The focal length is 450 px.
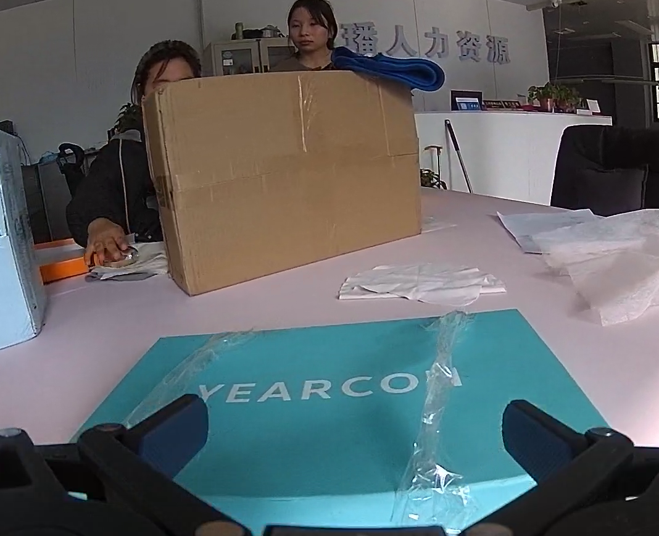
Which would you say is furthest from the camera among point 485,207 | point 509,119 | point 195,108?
point 509,119

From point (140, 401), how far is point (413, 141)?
604 millimetres

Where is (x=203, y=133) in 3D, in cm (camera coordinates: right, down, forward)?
(-16.0, -17.1, 55.1)

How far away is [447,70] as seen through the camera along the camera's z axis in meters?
4.784

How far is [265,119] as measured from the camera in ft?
1.942

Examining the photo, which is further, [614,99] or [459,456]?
[614,99]

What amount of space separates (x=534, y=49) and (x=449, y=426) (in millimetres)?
6465

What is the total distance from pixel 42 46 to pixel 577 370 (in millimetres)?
4449

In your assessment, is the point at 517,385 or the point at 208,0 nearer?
the point at 517,385

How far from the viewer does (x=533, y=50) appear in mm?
5253

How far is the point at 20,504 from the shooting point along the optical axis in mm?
52

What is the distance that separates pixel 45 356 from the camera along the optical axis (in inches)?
17.64

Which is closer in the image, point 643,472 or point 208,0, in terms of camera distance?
point 643,472

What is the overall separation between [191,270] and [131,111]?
3.509 m

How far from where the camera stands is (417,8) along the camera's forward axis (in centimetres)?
448.8

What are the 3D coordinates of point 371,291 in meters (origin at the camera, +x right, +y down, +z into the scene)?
(0.048, 0.026, 0.526)

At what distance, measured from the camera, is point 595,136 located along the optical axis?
1.888 metres

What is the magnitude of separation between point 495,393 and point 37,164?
3897mm

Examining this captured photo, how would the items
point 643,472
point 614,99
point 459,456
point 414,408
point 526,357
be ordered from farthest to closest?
1. point 614,99
2. point 526,357
3. point 414,408
4. point 459,456
5. point 643,472

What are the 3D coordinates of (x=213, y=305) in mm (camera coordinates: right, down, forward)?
(-142, 45, 550)

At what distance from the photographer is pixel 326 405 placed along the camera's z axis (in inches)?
10.17

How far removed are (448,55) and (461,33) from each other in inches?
14.95

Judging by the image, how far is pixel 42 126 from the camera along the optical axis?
3.295m
